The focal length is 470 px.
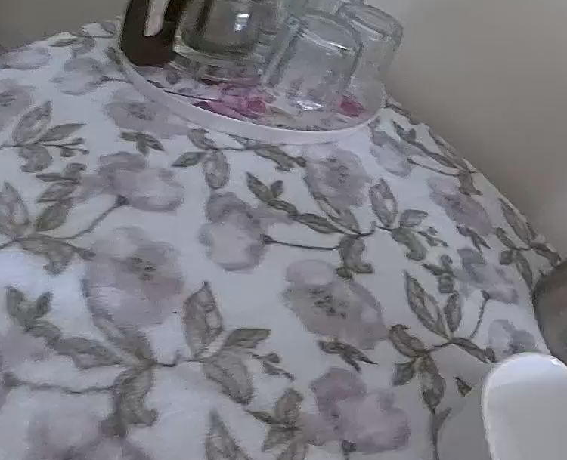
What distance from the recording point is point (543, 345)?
34.8 cm

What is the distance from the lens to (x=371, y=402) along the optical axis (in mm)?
258

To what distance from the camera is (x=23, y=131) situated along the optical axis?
0.311 meters

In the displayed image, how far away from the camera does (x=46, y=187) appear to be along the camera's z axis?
0.285 metres

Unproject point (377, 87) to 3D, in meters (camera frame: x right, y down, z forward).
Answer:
(0.094, -0.151, 0.458)

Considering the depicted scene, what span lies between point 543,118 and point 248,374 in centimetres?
40.1

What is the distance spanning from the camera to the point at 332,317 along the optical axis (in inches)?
11.44

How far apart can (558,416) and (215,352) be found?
0.229 m

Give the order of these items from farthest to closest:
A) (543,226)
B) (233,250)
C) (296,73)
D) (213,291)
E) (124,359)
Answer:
(543,226) → (296,73) → (233,250) → (213,291) → (124,359)

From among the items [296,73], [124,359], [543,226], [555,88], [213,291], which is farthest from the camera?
[543,226]

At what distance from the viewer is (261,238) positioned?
0.314 meters

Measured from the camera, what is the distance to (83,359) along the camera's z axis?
22.2cm

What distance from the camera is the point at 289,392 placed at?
24.6 cm

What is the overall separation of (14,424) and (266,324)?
15.4cm

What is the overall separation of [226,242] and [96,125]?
5.70 inches

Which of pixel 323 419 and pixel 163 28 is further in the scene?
pixel 163 28

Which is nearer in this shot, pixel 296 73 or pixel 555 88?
pixel 296 73

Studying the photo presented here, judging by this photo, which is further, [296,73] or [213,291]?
[296,73]

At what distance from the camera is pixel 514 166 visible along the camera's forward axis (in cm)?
46.9

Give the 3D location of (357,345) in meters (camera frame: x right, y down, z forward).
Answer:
(0.047, 0.072, 0.284)

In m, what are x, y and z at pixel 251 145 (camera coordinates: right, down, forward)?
(-0.026, -0.069, 0.373)

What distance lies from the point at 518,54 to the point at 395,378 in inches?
14.22

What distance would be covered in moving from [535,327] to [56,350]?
37.1 cm
